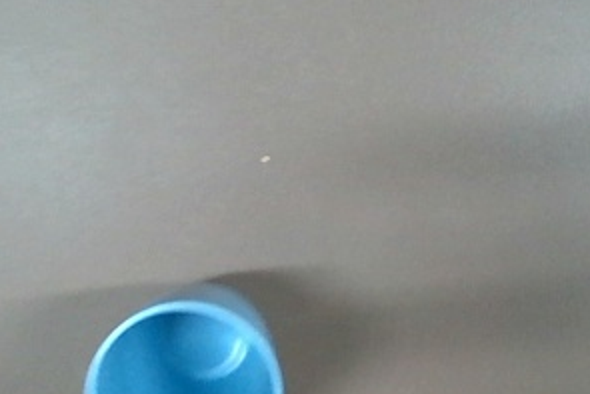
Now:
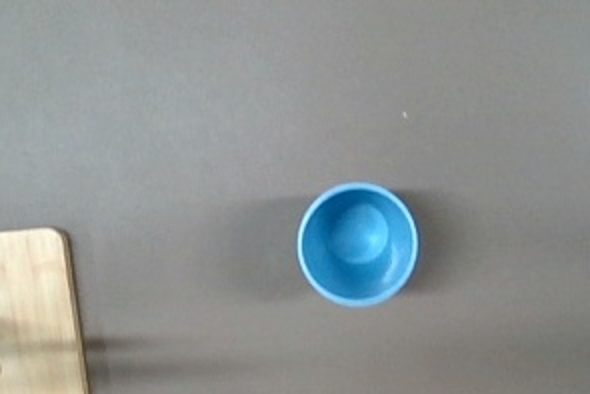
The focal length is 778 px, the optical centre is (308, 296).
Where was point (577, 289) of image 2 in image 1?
[522, 391]
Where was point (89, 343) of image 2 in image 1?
out of view
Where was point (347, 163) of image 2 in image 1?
[184, 232]
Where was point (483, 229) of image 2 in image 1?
[387, 317]
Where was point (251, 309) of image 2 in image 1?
out of view
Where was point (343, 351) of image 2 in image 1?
out of view
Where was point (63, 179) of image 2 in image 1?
out of view
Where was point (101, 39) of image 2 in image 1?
out of view
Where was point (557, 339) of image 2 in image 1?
out of view
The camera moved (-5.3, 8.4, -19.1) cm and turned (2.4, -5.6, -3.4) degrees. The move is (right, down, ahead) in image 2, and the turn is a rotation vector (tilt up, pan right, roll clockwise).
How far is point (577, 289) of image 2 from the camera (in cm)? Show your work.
Match in image 1: (522, 391)
Lens distortion: small
Without the rotation = (522, 391) rotated by (-2.4, 5.6, 3.4) degrees = (601, 443)
Parallax in y = 443 - 289 = 154 px
Pixels from centre = 443 - 296 = 147 px
Depth = (focal length * move down - pixels from centre * move ahead) / parallax = (778 * 8.4 - 147 * (-19.1)) / 154 = (6535.2 - (-2807.7)) / 154 = 9342.9 / 154 = 60.7 cm
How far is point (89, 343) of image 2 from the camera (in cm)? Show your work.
Match in image 1: out of view, so can't triangulate
Depth by eye ~ 63.4 cm
